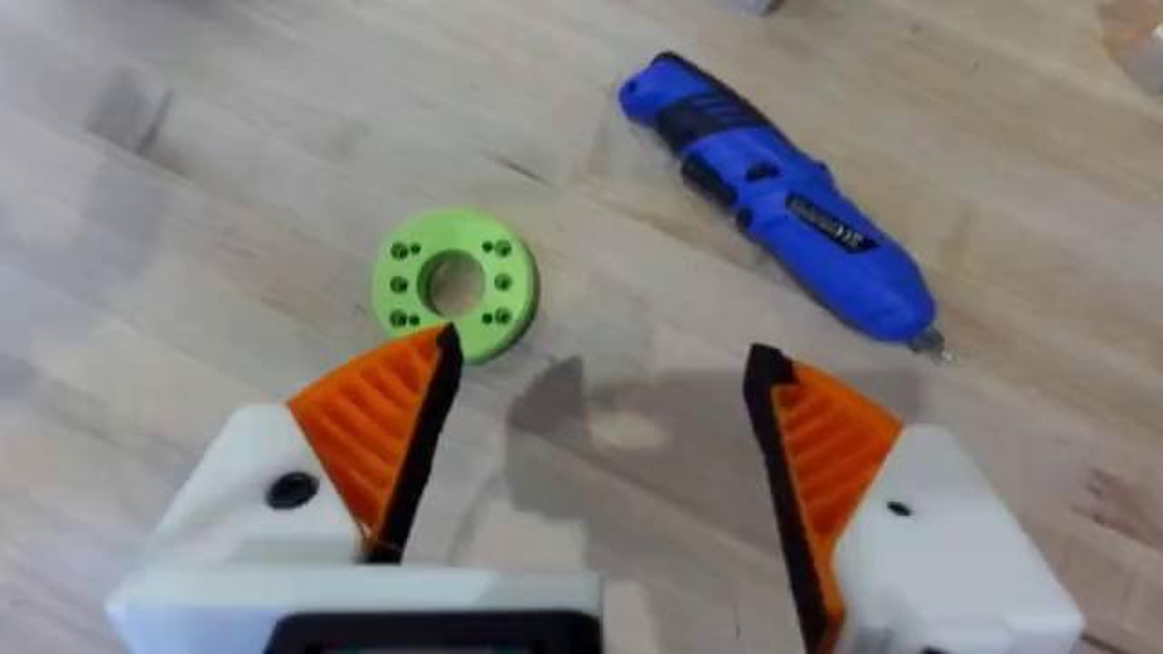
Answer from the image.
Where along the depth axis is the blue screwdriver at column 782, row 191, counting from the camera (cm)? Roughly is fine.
It's 34cm away.
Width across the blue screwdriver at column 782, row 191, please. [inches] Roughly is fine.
The blue screwdriver at column 782, row 191: about 2in.
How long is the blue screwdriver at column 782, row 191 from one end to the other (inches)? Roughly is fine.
Estimated 9in.
